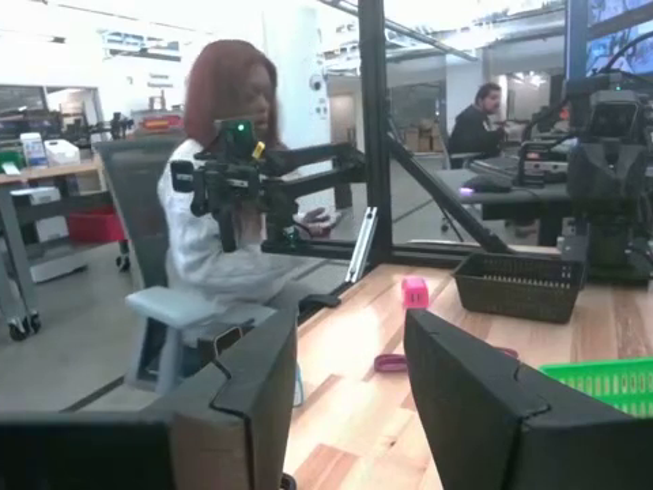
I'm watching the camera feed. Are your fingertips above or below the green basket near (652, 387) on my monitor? above
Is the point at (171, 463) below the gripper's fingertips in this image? yes
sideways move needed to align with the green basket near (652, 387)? 272 mm right
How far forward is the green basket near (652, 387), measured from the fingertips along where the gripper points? 203 mm
